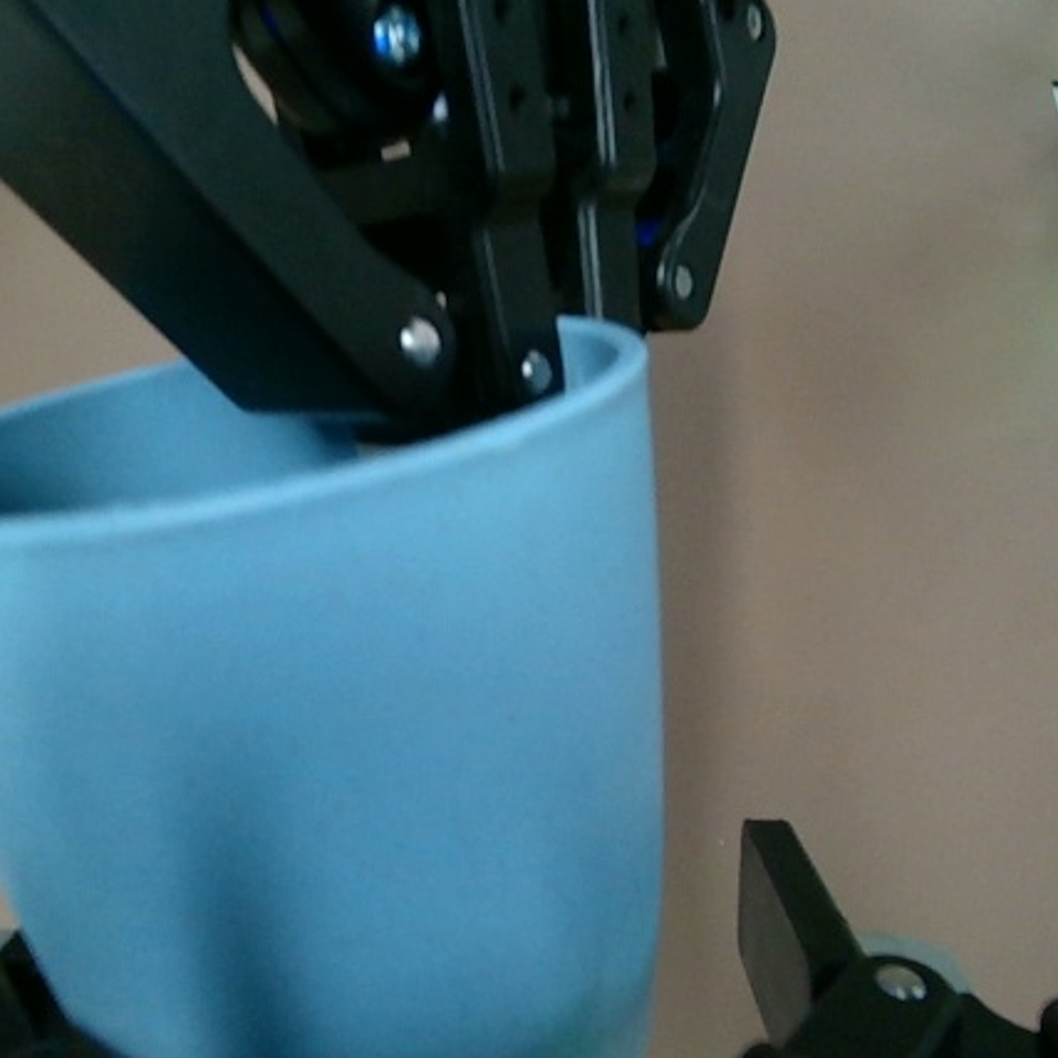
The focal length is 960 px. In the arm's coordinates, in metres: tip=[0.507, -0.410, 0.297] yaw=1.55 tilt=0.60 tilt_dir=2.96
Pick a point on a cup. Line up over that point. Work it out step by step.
Cup: pixel (320, 714)
Going straight down, the gripper lands at: (462, 837)
Gap right in the picture ≈ -0.017 m
Gap up in the picture ≈ -0.001 m
Picture right, in the arm's axes = (cos(yaw), sin(yaw)) = (cos(1.55), sin(1.55)) = (0.021, 1.000)
Picture up, in the arm's axes = (-sin(yaw), cos(yaw)) = (-1.000, 0.021)
Move = gap right × picture right + gap up × picture up = -0.017 × (0.021, 1.000) + (-0.001) × (-1.000, 0.021) = (0.001, -0.017) m
Target = tip + move = (0.507, -0.410) + (0.001, -0.017) = (0.508, -0.427) m
Length of the move = √(0.001² + (-0.017)²) = 0.017 m
Lined up already (within 0.02 m)? 0.017 < 0.02, so yes
